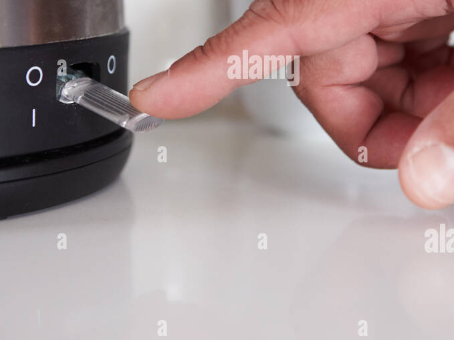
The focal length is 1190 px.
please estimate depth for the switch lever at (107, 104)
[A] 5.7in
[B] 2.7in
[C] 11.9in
[C] 11.9in
